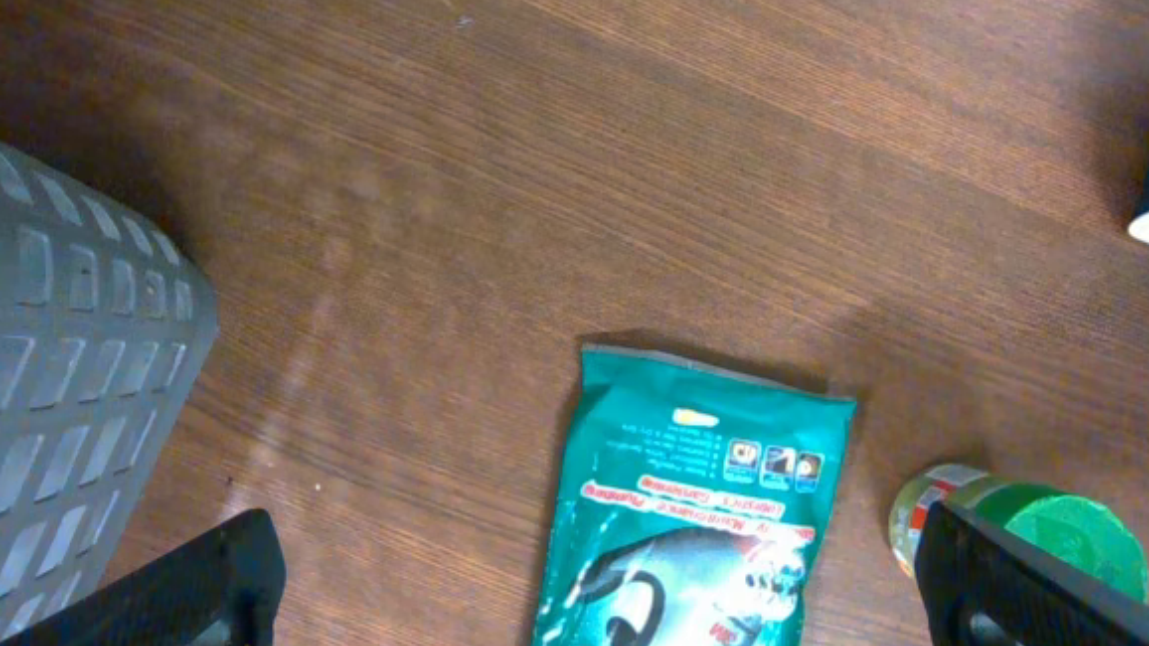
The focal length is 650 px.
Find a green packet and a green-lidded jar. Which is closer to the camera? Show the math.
Green packet: at (706, 446), depth ≈ 31.2 cm
Green-lidded jar: at (1054, 519), depth ≈ 25.7 cm
Depths: 25.7 < 31.2
Answer: green-lidded jar
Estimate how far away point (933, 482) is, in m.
0.322
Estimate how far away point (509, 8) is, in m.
0.353
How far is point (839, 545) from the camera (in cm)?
33.5
